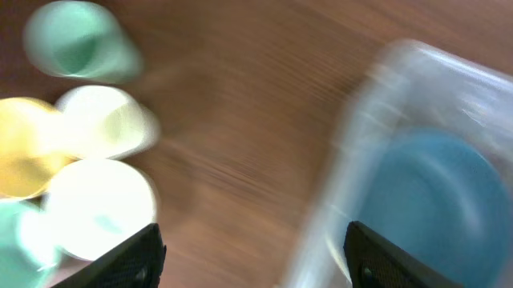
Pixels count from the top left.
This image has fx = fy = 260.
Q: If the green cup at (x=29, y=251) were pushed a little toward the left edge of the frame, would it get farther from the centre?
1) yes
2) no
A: 1
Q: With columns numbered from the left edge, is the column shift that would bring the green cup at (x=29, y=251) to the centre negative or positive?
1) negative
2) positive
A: 2
